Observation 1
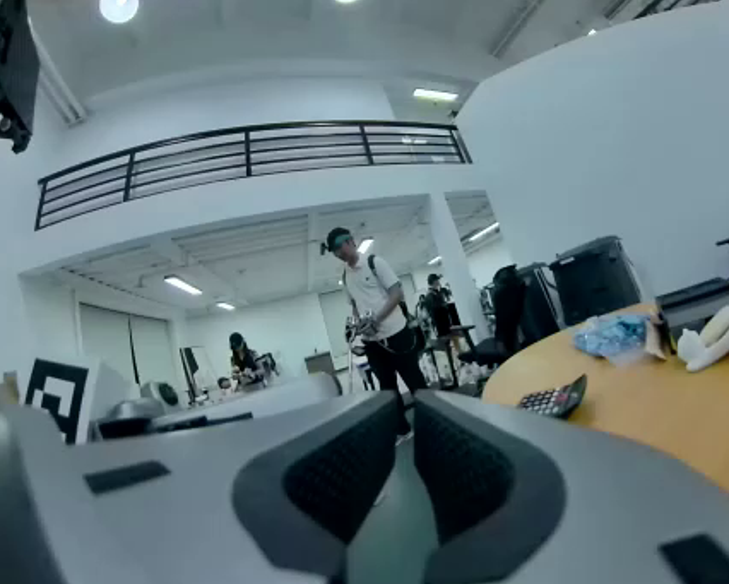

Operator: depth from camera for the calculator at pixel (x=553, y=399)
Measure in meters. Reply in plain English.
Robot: Maybe 0.39 m.
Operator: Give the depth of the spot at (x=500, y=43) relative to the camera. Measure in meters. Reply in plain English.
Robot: Looks like 3.29 m.
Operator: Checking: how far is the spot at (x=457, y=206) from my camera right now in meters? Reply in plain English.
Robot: It's about 3.62 m away.
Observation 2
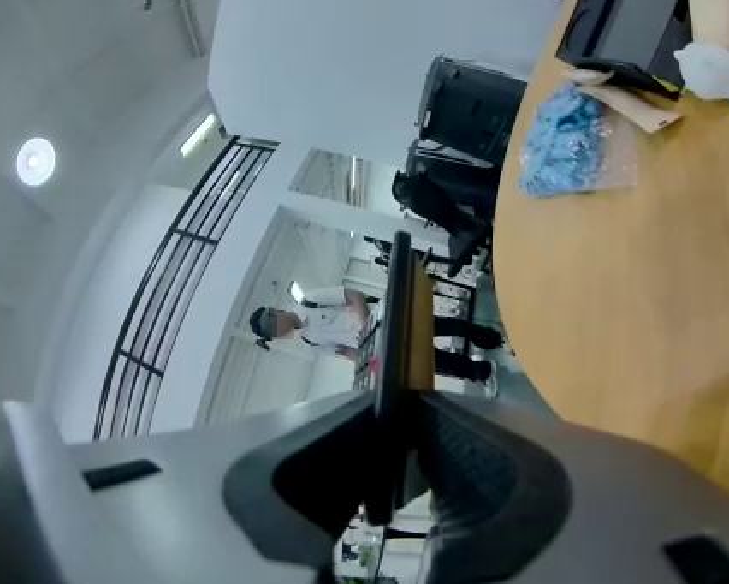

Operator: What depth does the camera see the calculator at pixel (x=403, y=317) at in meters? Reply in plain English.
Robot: I'd say 0.10 m.
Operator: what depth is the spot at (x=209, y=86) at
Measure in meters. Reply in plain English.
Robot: Depth: 2.29 m.
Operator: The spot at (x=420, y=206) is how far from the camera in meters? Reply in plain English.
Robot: It's about 1.67 m away.
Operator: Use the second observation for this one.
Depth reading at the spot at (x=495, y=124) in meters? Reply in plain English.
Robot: Estimated at 1.38 m.
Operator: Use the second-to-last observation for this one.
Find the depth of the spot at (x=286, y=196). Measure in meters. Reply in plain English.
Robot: Estimated at 2.62 m.
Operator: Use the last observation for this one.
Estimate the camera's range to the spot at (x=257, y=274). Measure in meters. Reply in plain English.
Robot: It's roughly 2.81 m from the lens.
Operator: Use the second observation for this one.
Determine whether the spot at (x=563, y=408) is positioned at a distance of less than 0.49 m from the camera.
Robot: Yes.
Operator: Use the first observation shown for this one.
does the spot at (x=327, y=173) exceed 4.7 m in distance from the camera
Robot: No.
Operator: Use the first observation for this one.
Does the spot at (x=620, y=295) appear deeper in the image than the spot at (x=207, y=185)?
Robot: No.
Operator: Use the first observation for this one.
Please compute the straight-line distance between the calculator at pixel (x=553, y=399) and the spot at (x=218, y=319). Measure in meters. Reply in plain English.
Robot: Somewhere around 6.19 m.
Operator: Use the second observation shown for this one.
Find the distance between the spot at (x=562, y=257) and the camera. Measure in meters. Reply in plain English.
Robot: I'd say 0.36 m.
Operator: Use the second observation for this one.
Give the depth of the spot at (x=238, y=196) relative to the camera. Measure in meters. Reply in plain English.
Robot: Approximately 2.88 m.
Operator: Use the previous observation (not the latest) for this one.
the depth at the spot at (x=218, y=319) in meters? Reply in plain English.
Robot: 5.44 m, roughly.
